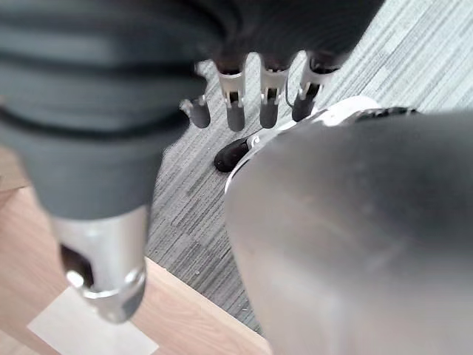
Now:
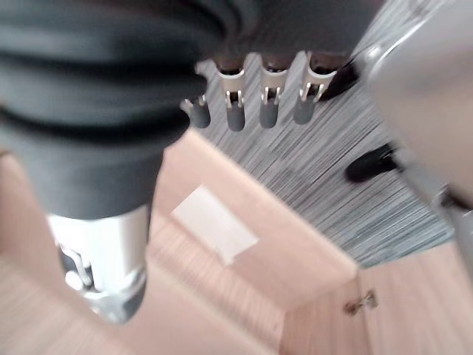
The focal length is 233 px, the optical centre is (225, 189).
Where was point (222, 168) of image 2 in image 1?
hidden
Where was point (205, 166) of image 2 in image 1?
hidden
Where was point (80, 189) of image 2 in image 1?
on the gripper
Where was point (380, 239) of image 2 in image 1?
hidden
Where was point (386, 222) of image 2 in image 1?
hidden
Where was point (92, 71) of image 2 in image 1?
on the gripper
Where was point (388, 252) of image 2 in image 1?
hidden
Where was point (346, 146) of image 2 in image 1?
hidden
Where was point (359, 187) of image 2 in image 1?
hidden
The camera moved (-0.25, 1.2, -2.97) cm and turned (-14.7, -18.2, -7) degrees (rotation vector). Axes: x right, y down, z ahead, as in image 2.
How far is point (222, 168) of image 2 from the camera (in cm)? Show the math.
In image 1: hidden, so can't triangulate
Depth by eye ≈ 69.7 cm
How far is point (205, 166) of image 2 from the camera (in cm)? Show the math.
In image 1: hidden, so can't triangulate
Depth by eye ≈ 69.6 cm
